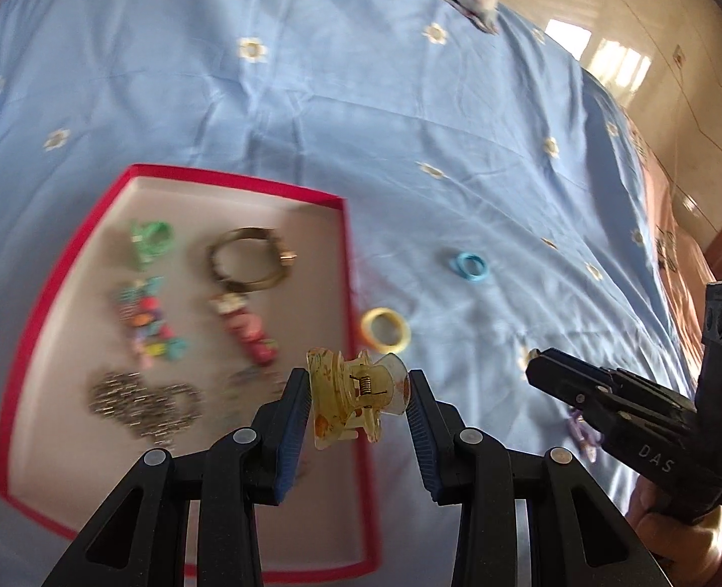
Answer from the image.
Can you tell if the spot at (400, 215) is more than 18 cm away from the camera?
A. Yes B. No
A. Yes
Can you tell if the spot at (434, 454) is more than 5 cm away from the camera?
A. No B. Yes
B. Yes
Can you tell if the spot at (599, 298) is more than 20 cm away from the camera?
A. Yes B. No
A. Yes
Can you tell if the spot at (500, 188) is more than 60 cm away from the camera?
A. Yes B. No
B. No
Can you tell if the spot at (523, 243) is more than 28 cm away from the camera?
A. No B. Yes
B. Yes
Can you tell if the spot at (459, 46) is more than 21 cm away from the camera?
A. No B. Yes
B. Yes
